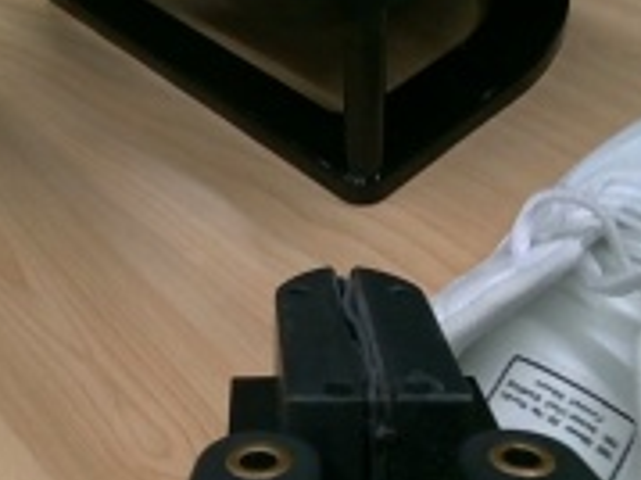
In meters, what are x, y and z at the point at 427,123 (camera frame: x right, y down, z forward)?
(0.048, -0.052, 0.358)

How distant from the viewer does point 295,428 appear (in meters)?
0.077

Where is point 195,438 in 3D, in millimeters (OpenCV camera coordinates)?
(-44, 70, 268)

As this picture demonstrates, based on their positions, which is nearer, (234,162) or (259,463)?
(259,463)

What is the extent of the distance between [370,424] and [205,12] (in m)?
0.407

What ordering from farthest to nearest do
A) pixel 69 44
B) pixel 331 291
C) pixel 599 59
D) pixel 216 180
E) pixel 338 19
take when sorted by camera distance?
pixel 69 44
pixel 599 59
pixel 216 180
pixel 338 19
pixel 331 291

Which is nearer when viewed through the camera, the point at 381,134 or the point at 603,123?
the point at 381,134

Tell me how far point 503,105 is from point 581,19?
0.281ft

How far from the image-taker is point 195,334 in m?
0.298

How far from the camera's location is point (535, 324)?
0.216 meters

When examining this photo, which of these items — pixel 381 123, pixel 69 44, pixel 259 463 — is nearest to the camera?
pixel 259 463

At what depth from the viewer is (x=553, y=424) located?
205 millimetres

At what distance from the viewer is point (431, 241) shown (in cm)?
32.5

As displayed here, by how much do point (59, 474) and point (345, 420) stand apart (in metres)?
0.215

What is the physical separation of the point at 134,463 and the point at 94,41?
264mm

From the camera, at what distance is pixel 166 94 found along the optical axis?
40.0 centimetres

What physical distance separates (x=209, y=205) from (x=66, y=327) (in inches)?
3.27

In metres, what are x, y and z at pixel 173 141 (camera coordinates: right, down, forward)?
(-0.071, -0.047, 0.376)

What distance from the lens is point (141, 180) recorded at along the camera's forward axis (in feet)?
1.174

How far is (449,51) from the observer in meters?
0.392

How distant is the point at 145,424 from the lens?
0.895 ft

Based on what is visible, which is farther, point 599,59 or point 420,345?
point 599,59

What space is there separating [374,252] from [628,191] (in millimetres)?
107
